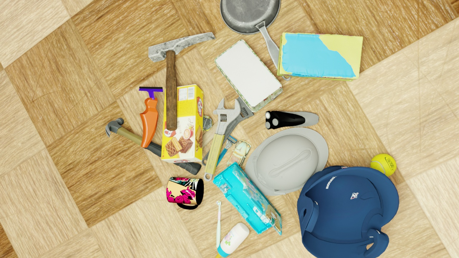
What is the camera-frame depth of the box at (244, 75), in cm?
97.1
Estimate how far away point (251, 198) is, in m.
0.914
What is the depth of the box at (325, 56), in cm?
92.8
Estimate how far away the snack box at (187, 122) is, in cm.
100.4
